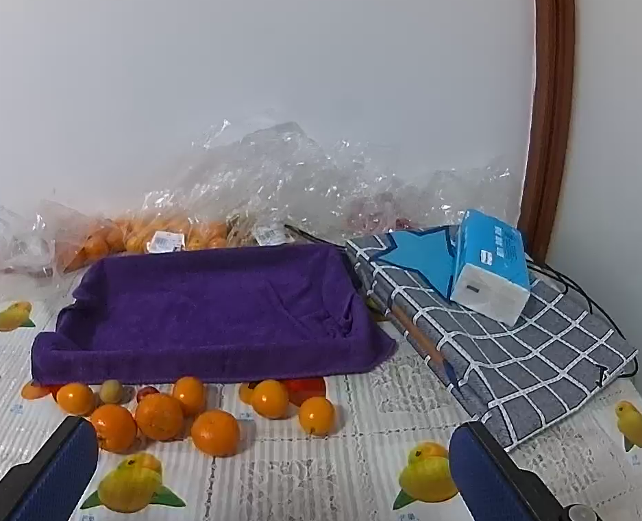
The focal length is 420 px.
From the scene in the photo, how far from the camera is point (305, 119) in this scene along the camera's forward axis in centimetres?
65.1

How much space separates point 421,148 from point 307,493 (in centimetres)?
57.5

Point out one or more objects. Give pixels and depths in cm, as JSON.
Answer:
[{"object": "blue tissue pack", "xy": [491, 265], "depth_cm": 44.8}, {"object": "grey checked cloth", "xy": [505, 347], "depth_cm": 41.7}]

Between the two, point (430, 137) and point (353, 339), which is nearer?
point (353, 339)

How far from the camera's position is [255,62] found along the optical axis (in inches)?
23.61

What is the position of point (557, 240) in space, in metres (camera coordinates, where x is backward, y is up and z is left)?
(-0.706, 0.047, -0.446)

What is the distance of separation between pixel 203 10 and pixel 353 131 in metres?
0.310

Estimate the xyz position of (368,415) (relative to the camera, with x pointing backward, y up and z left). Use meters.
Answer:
(-0.362, -0.138, -0.045)

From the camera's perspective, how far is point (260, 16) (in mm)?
567

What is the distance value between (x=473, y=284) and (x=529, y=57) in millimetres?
474

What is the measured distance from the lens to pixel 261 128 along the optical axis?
2.124 ft

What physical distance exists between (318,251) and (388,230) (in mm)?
119

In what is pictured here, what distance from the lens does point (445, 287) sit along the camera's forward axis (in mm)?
497

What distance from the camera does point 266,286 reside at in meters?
0.532

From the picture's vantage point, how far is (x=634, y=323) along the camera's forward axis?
0.520 metres

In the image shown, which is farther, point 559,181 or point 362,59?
point 559,181

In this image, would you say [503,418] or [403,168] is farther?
[403,168]

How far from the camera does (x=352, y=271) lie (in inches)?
21.65
